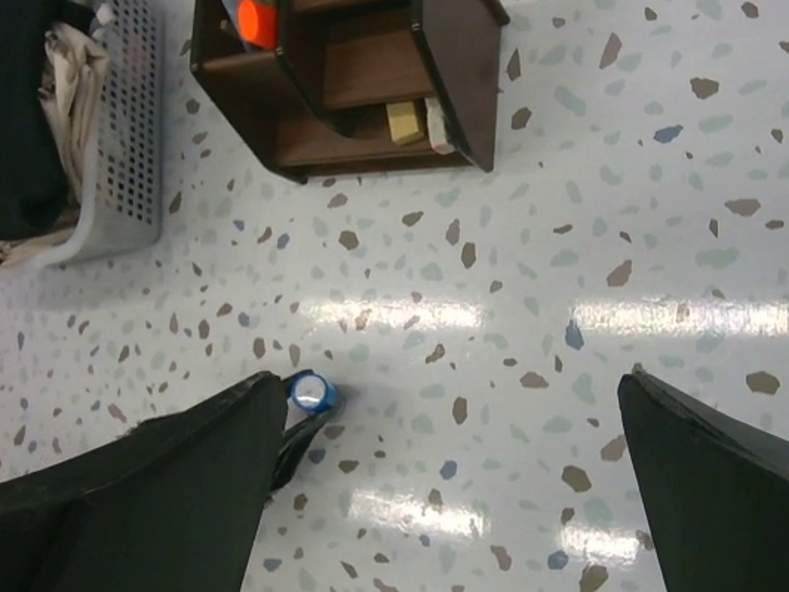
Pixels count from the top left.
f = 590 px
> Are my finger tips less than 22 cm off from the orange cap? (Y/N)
N
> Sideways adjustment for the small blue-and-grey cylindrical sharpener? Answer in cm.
left 10.2 cm
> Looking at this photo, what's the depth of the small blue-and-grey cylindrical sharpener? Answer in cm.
42.6 cm
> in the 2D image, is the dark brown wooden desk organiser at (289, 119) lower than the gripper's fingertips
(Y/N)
N
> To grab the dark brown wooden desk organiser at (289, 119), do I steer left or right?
left
